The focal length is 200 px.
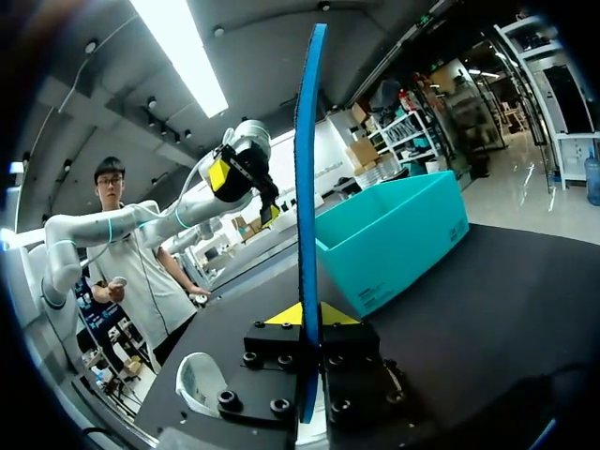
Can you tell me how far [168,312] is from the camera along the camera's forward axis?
70.8 cm

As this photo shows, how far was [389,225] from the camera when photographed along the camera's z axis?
0.285m

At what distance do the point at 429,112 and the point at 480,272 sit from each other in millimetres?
3088

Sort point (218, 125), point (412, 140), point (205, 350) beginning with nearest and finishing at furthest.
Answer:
point (205, 350) → point (412, 140) → point (218, 125)

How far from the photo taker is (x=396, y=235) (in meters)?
0.291

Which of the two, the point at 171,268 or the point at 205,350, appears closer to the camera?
the point at 205,350

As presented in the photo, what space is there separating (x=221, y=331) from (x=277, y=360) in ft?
1.913

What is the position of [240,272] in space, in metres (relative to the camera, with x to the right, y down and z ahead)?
(-0.472, 0.268, 1.201)

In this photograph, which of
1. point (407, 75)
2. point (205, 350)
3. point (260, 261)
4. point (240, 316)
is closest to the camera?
point (205, 350)

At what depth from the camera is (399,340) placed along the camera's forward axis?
8.60 inches

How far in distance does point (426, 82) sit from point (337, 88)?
239.6 centimetres

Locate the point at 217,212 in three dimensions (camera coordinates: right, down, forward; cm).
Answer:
(-27.7, -5.4, 52.0)

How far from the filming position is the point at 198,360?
11.6 cm

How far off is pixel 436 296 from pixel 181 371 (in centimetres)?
32.6

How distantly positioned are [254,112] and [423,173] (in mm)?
3969

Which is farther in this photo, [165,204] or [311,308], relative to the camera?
[165,204]

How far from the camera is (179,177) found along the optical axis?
411.3 cm

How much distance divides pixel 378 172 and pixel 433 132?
121.4 centimetres

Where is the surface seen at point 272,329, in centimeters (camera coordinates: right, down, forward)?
(-1.8, 4.4, 8.0)

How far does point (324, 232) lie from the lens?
648mm

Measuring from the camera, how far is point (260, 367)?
6.1 cm

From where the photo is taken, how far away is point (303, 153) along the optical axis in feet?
0.239

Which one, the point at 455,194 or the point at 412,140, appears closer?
the point at 455,194
